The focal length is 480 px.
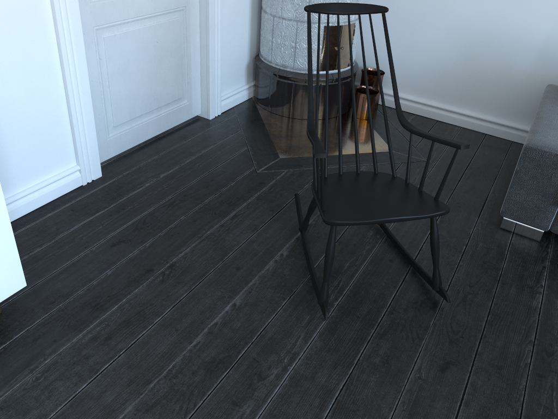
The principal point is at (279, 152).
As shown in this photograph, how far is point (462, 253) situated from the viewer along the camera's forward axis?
2.26 meters

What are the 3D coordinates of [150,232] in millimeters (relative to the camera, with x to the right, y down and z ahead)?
(-595, 370, 2224)

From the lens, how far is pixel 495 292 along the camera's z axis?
6.74ft

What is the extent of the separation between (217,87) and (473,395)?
2343 mm

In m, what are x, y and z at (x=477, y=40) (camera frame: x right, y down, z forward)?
(1.33, -0.75, 3.21)

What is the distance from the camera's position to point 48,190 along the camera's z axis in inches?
92.4

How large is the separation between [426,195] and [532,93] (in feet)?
5.56

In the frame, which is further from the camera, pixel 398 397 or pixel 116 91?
pixel 116 91

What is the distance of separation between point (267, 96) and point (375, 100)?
772 millimetres

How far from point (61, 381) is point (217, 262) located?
2.41ft

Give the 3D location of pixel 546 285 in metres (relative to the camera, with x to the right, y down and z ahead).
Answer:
(1.16, 0.58, 2.08)

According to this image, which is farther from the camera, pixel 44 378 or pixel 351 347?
pixel 351 347

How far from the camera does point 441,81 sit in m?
3.44

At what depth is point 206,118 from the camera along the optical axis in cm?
333

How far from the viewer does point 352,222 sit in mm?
1738

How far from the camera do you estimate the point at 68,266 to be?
1997mm

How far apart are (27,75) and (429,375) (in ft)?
6.58

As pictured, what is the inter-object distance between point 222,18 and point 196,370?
2.21 m

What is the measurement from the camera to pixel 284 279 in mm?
2012

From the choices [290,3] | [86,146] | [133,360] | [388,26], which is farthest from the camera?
[388,26]

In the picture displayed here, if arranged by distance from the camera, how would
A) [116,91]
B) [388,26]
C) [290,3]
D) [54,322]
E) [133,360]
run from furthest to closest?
[388,26]
[290,3]
[116,91]
[54,322]
[133,360]

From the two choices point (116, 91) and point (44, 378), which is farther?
point (116, 91)

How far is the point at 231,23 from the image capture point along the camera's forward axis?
127 inches
